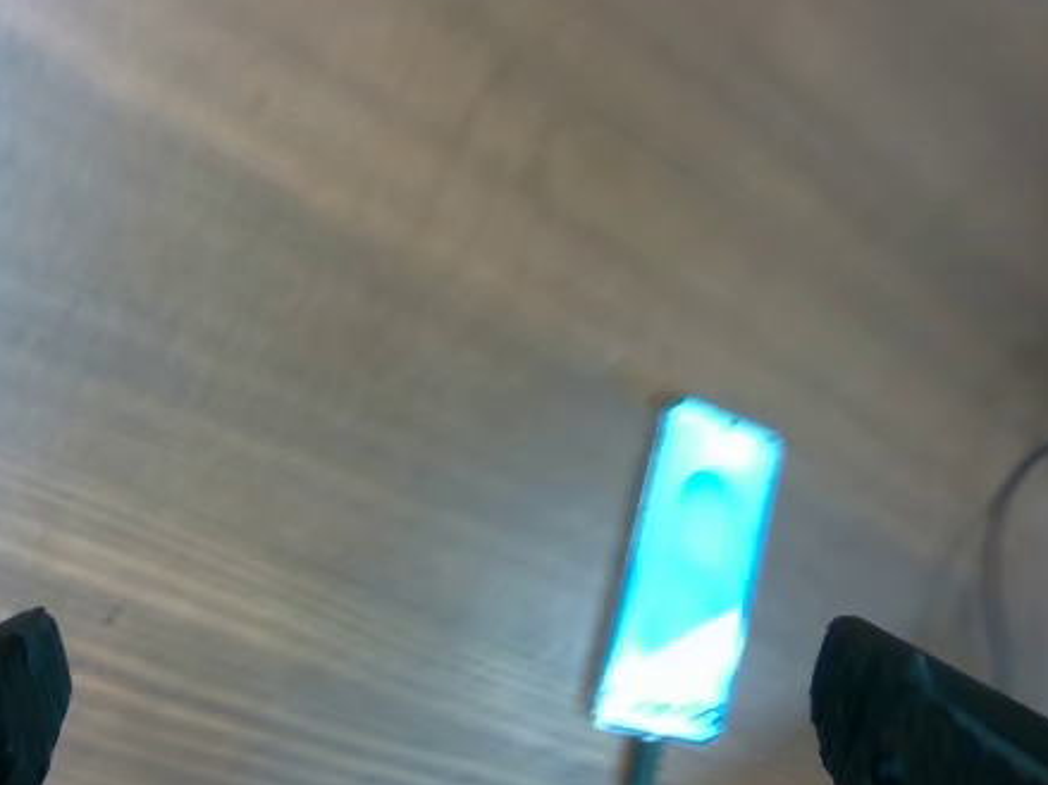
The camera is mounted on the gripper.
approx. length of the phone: 149mm
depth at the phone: 357mm
